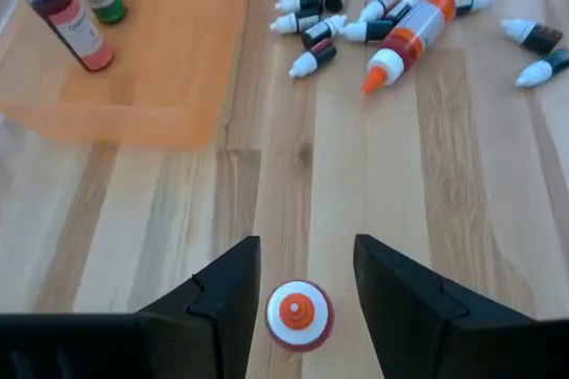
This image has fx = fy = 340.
If tape were laid horizontally from the left edge of the picture, which would it reach only using more tape, the food coloring bottle at pixel (324, 31) or the orange bottle at pixel (419, 26)?

the orange bottle

To grab the food coloring bottle at pixel (324, 31) from the side while staying clear of the orange bottle at pixel (419, 26), approach from its left or right side, camera's view?

left

